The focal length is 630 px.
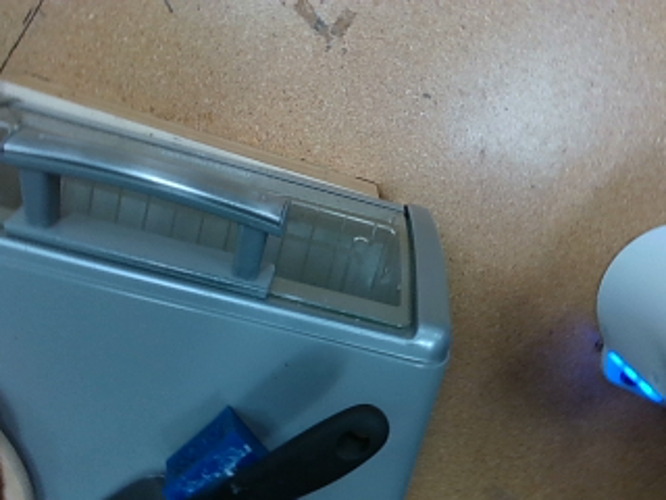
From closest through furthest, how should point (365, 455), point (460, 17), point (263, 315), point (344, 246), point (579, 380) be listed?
point (365, 455) < point (263, 315) < point (344, 246) < point (460, 17) < point (579, 380)

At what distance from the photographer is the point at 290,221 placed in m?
0.424

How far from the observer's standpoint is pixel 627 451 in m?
0.604

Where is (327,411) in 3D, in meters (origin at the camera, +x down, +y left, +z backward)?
(0.084, 0.008, -0.327)

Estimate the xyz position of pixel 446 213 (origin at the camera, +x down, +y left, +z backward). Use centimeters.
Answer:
(-3.0, -8.9, -54.9)

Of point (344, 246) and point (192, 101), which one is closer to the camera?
point (344, 246)

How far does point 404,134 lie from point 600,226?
0.609ft

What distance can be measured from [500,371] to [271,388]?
0.321 meters

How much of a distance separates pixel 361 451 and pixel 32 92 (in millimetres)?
364

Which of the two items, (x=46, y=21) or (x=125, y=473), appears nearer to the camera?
(x=125, y=473)

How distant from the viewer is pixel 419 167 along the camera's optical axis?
539 mm

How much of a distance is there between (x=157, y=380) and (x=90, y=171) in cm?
10.9

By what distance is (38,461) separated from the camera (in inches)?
13.23

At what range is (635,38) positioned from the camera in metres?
0.509

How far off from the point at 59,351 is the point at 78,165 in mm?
96

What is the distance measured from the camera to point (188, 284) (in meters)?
0.315

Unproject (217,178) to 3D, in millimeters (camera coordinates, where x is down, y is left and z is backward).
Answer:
(-33, 60, -302)

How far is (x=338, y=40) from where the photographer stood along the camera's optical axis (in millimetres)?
514

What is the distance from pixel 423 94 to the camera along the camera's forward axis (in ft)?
1.717

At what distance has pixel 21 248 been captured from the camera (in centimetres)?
31.0

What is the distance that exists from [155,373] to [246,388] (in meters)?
0.047

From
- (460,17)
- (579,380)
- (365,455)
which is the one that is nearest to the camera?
(365,455)

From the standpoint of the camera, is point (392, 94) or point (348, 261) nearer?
point (348, 261)
